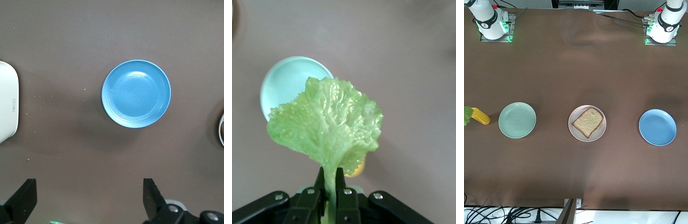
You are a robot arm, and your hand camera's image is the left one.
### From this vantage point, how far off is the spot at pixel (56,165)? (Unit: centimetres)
60.0 centimetres

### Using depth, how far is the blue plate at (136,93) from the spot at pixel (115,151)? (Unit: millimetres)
202 millimetres

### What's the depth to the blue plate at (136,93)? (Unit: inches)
21.5 inches

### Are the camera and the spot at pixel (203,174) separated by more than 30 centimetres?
yes

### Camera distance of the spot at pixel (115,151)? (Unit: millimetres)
595 millimetres

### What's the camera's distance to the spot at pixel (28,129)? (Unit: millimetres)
564 millimetres

